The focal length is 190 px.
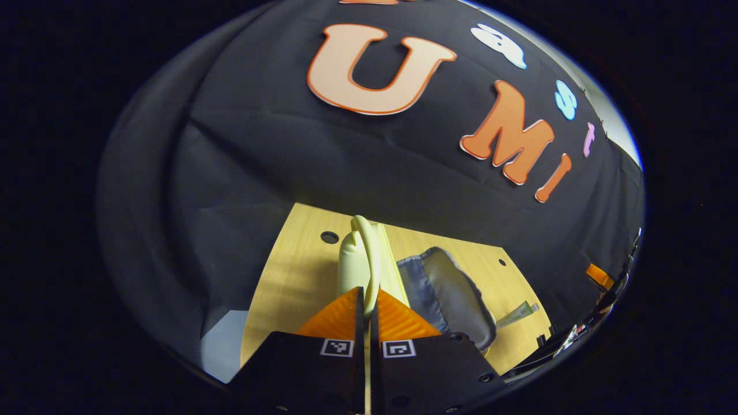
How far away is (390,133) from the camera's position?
1.453ft

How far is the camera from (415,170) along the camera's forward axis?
1.750 feet

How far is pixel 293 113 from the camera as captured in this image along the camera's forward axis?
383 mm

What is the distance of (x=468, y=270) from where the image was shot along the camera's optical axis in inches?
24.72

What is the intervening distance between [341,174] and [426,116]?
31.1cm

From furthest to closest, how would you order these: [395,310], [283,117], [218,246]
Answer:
1. [218,246]
2. [283,117]
3. [395,310]

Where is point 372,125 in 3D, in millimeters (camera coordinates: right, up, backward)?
(10, 247, -426)

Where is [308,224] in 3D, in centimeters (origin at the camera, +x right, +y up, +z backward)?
(-18.9, -4.8, -56.4)

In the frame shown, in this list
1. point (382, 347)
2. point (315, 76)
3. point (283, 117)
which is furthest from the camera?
point (283, 117)

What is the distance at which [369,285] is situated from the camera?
4.83 inches

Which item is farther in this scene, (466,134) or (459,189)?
(459,189)

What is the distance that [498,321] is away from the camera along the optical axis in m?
0.406

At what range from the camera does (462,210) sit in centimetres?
65.9

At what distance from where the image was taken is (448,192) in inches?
23.31

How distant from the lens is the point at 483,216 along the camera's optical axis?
0.683 meters

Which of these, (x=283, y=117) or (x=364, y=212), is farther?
(x=364, y=212)

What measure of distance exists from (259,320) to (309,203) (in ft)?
1.549

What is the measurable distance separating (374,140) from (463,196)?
1.285 ft

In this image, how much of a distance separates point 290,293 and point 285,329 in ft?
0.323

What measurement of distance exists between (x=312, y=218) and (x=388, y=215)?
0.274m

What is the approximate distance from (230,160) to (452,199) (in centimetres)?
78.0

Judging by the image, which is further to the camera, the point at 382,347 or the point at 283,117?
the point at 283,117

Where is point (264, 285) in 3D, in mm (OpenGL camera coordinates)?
(-225, -183, -327)
